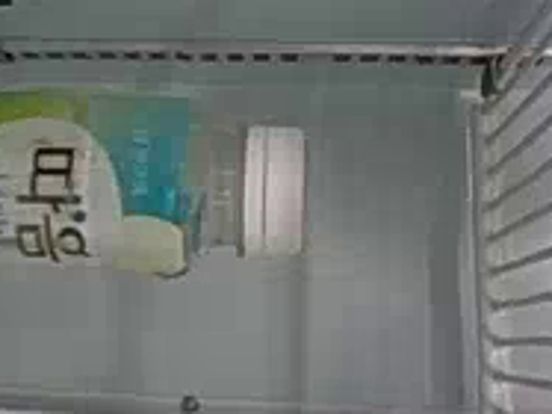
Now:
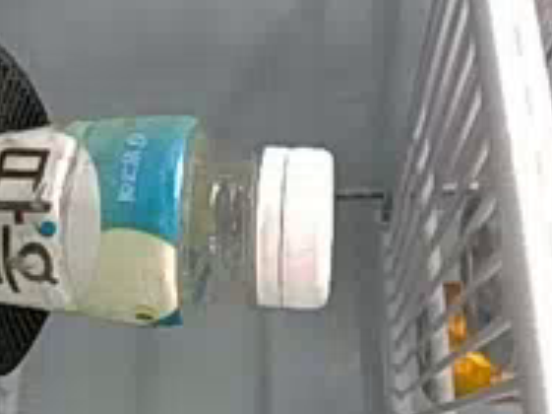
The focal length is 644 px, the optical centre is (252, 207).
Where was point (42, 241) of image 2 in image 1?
moved
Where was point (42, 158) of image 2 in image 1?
moved
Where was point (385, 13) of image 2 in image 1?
out of view
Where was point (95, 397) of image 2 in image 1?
[66, 322]
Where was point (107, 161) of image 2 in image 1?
moved
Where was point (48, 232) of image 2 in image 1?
moved
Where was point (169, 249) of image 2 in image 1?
moved
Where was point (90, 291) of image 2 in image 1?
moved
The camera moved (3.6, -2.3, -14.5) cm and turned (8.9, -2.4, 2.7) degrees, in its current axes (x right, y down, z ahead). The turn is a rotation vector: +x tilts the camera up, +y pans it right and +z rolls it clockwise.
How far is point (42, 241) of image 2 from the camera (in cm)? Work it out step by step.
Same point in image 1: it moved, so can't triangulate
Depth by eye ≈ 14.1 cm
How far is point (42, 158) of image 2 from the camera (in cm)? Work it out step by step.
Same point in image 1: it moved, so can't triangulate
Depth by eye ≈ 14.5 cm
